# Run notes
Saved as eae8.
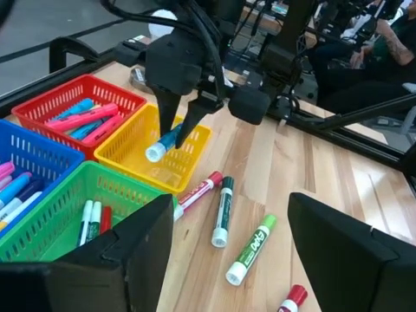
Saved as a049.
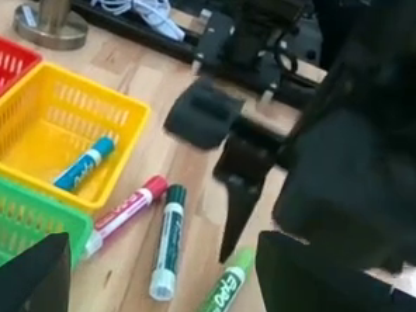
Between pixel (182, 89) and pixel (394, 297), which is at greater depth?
pixel (182, 89)
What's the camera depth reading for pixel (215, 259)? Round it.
0.39 m
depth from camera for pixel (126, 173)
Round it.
0.43 m
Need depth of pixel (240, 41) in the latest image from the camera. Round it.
0.64 m
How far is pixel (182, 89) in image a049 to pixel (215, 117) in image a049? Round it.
0.35 m
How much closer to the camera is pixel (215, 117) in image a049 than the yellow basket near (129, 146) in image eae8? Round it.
0.15 m
